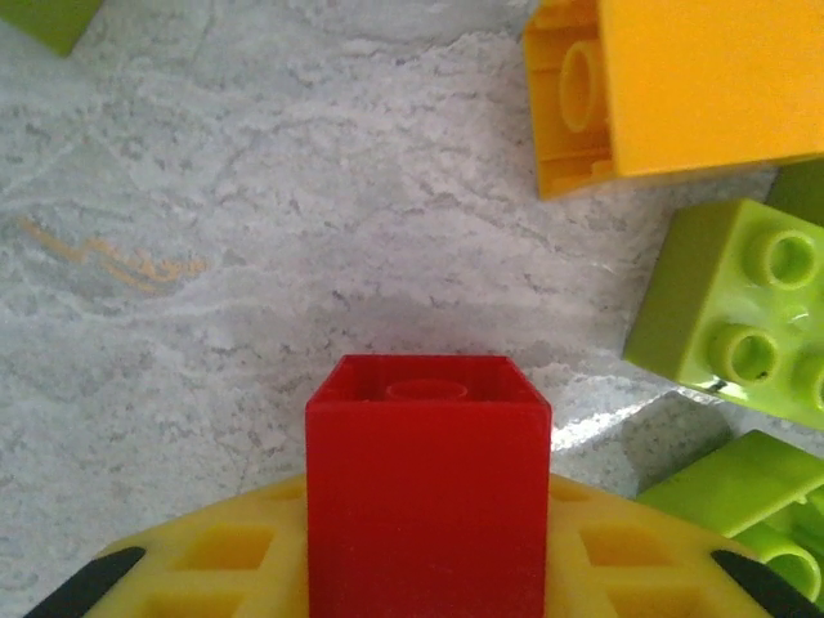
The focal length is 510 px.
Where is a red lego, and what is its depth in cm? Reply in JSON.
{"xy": [428, 447], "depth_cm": 6.1}
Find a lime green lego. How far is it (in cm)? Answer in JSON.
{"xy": [730, 316], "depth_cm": 8.1}
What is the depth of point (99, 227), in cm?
9.0
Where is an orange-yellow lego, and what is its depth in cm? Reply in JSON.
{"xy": [648, 86], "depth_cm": 6.4}
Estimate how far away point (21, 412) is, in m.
0.092
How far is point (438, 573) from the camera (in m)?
0.063
